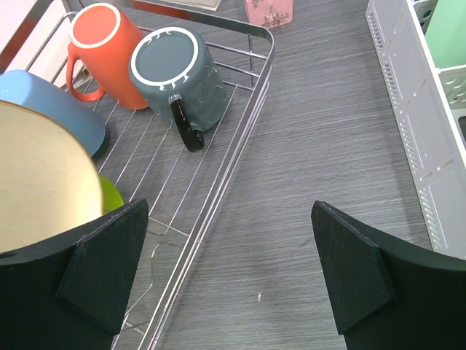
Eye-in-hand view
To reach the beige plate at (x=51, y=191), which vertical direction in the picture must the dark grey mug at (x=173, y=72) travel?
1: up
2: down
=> 2: down
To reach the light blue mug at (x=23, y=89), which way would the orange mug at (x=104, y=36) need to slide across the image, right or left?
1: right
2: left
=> 2: left
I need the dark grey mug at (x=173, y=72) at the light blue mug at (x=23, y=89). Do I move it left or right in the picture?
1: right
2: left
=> 2: left
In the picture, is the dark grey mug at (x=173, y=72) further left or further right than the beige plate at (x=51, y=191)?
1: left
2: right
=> 2: right
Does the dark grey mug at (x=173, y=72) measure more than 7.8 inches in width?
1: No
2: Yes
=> 1: No
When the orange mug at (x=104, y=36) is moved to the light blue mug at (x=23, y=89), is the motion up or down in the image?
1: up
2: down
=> 2: down
